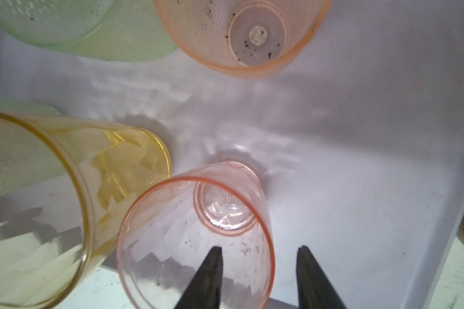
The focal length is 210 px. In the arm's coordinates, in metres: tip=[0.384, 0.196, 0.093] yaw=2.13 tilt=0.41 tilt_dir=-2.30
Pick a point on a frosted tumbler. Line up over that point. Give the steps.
Frosted tumbler: pixel (205, 208)
Going straight down, the gripper lands at: (269, 196)
Offset right in the picture ≈ -0.052 m
Offset up in the picture ≈ -0.012 m
Picture right, in the arm's axes = (cos(yaw), sin(yaw)) = (cos(2.13), sin(2.13)) = (-0.531, 0.848)
Picture up, in the arm's axes = (-sin(yaw), cos(yaw)) = (-0.848, -0.531)
Move = offset right * picture right + offset up * picture up = -0.052 * (-0.531, 0.848) + (-0.012) * (-0.848, -0.531) = (0.038, -0.038) m
New position = tip + move = (0.384, 0.196) + (0.038, -0.038) = (0.422, 0.158) m
Length of the move = sqrt(0.038^2 + (-0.038)^2) = 0.054 m
Lined up before moving (within 0.02 m)? 0.054 >= 0.02, so no
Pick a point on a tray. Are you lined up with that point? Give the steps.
Tray: pixel (360, 134)
Going straight down, the gripper lands at: (269, 196)
Offset right in the picture ≈ 0.068 m
Offset up in the picture ≈ 0.047 m
Picture right, in the arm's axes = (cos(yaw), sin(yaw)) = (cos(2.13), sin(2.13)) = (-0.531, 0.848)
Picture up, in the arm's axes = (-sin(yaw), cos(yaw)) = (-0.848, -0.531)
Move = offset right * picture right + offset up * picture up = 0.068 * (-0.531, 0.848) + 0.047 * (-0.848, -0.531) = (-0.076, 0.033) m
New position = tip + move = (0.384, 0.196) + (-0.076, 0.033) = (0.308, 0.229) m
Length of the move = sqrt((-0.076)^2 + 0.033^2) = 0.083 m
Lined up (within 0.02 m)? 0.083 >= 0.02, so no
